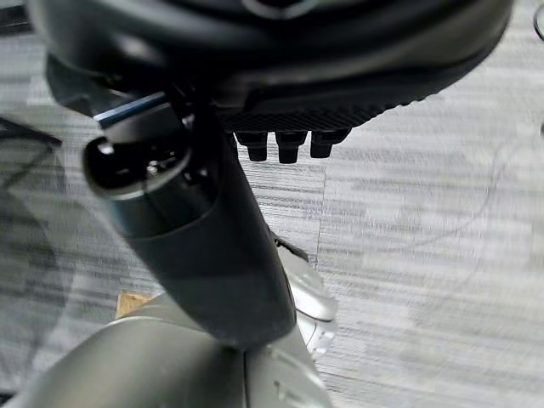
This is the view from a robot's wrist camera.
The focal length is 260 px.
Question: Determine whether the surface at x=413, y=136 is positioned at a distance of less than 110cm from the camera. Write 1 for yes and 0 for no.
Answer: 1

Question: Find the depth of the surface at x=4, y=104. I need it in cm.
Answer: 84cm

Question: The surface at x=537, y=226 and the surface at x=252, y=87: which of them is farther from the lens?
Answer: the surface at x=537, y=226

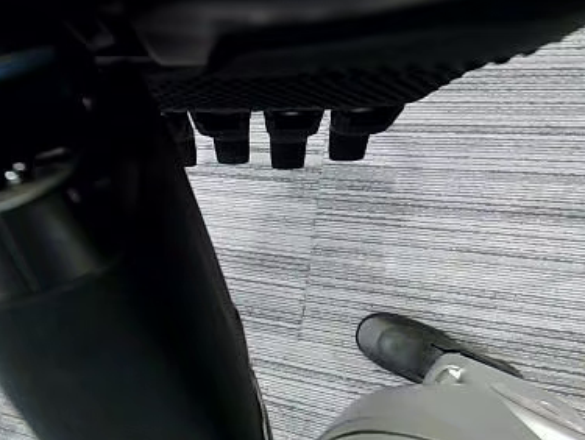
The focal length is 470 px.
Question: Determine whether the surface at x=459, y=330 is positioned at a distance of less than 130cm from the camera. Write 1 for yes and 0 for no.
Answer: 1

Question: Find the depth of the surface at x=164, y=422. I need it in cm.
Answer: 6cm

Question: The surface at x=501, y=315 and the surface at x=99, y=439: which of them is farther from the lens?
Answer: the surface at x=501, y=315

